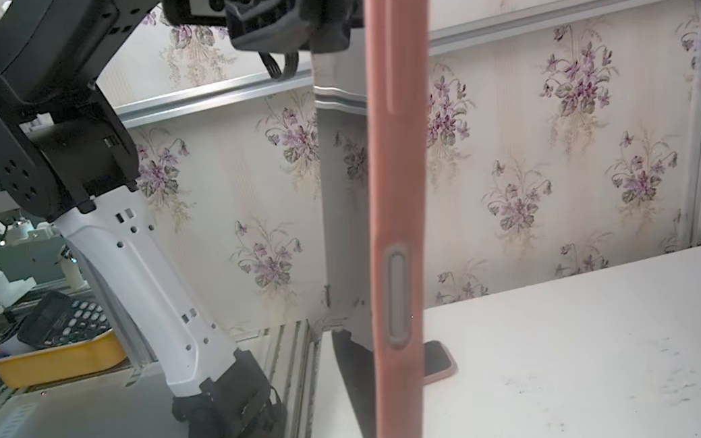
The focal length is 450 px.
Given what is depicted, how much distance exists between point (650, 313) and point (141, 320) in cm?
65.3

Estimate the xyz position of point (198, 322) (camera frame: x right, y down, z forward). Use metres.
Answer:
(-0.153, 0.102, 0.475)

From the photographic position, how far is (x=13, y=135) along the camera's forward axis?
390mm

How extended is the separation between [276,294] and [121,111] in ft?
1.150

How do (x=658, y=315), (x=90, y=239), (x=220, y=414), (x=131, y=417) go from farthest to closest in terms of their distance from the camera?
(x=131, y=417) → (x=658, y=315) → (x=220, y=414) → (x=90, y=239)

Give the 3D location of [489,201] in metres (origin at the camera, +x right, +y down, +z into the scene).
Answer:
(0.244, -0.026, 0.775)

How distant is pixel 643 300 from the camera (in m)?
0.635

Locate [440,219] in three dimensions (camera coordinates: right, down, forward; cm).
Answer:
(16.0, 0.4, 78.6)

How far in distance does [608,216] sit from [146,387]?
841 millimetres

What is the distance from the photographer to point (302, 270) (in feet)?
2.654

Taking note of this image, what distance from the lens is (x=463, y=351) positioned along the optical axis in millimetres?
640

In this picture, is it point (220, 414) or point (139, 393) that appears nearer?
point (220, 414)

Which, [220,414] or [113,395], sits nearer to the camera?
[220,414]

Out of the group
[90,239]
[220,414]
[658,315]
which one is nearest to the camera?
[90,239]

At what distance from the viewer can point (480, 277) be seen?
81.7cm

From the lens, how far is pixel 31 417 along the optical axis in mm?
774

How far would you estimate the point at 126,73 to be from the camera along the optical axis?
2.346 ft

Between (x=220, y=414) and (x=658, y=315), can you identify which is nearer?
(x=220, y=414)

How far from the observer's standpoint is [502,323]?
67.4 cm

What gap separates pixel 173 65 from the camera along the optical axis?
2.333ft

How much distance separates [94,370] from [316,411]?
1.505 ft

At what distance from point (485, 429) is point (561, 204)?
42.9cm

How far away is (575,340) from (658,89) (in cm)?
41.3
